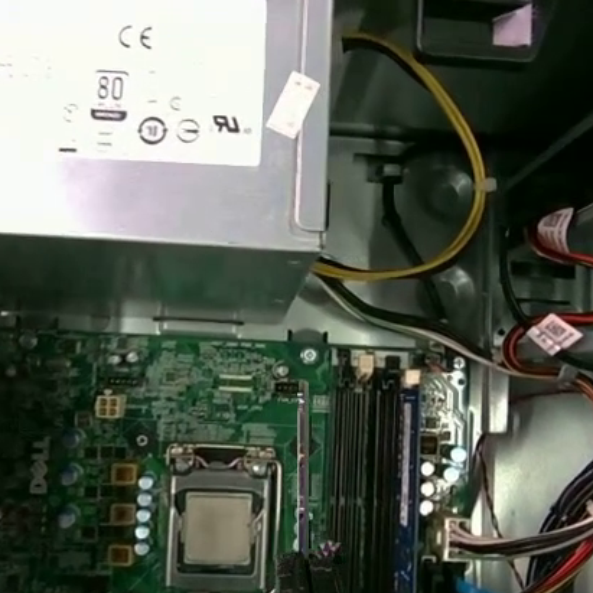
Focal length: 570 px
would the CPU socket be more than 2 cm across
=> Yes
the CPU socket or the grey power-supply box nearer to camera
=> The grey power-supply box
How far are the CPU socket at [224, 504] and the grey power-supply box at [77, 157] from each other?
=> Roughly 17.5 cm
